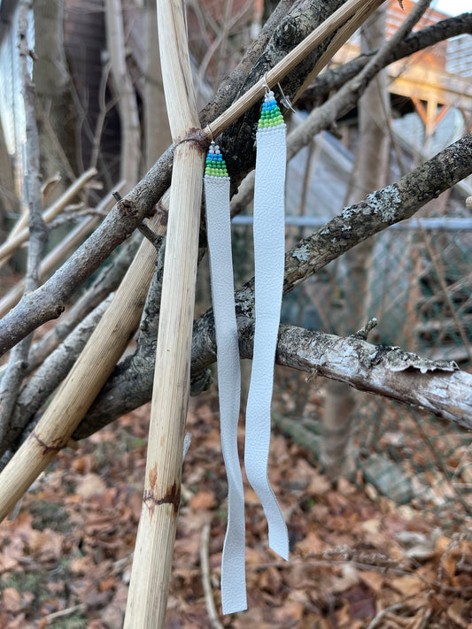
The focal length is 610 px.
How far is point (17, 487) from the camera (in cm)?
29.6
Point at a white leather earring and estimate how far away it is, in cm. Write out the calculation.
Position in the image: (266, 309)
Edge pixels: (266, 82), (273, 549)
Apparent size = √((273 - 266)² + (549 - 82)²) = 467 px
Actual size ≈ 19.9 cm
Distance from the camera = focal length · actual size / apparent size = 610 · 19.9 / 467 = 26.0 cm
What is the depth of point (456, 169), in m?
0.27
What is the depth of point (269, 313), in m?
0.26
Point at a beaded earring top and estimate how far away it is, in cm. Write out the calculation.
Position in the image: (270, 112)
Edge pixels: (269, 127), (271, 90)
Apparent size = √((271 - 269)² + (127 - 90)²) = 37 px
Actual size ≈ 1.6 cm
Distance from the camera = focal length · actual size / apparent size = 610 · 1.6 / 37 = 26.4 cm
